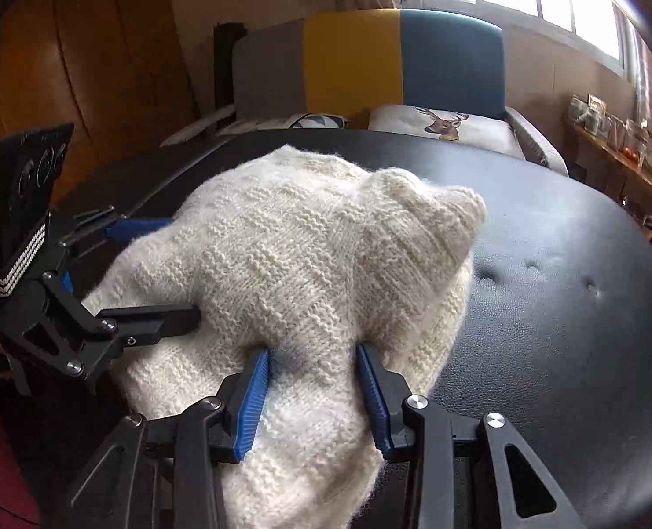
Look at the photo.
spatial distance the spot at (381, 411) to the spot at (111, 438) (cm)	8.4
the spot at (381, 411)-to-spot at (529, 374) depth gap (cm)	5.5
the spot at (111, 438) depth (from camera) (cm)	4.6
the spot at (430, 255) z-depth (cm)	11.9
the spot at (124, 162) observed depth (cm)	66.4
the spot at (436, 419) observed depth (cm)	6.5
depth of the spot at (121, 303) (cm)	11.9
